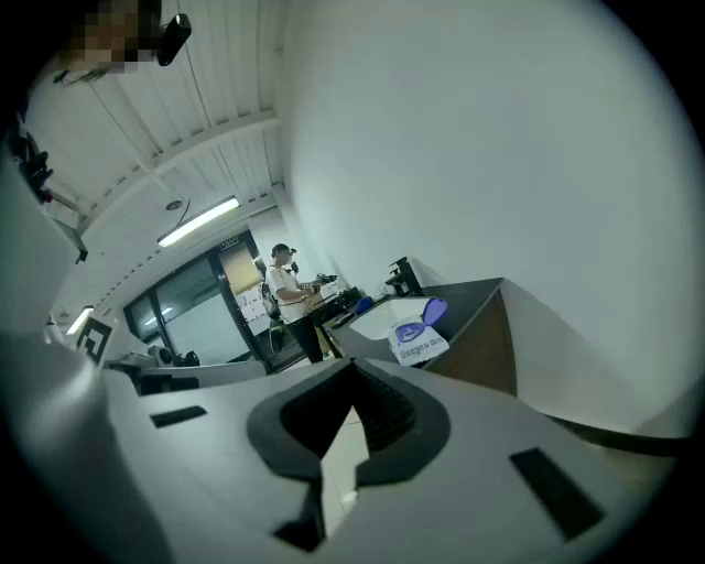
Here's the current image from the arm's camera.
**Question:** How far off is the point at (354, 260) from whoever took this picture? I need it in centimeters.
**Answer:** Roughly 137.9 centimeters

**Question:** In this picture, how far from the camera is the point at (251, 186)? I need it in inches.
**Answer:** Roughly 84.0 inches

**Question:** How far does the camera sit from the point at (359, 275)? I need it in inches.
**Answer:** Roughly 56.2 inches

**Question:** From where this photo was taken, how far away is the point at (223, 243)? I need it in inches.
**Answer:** Roughly 99.0 inches

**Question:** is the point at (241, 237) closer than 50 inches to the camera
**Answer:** No

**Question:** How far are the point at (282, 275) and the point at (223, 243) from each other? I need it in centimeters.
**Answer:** Roughly 184.5 centimeters

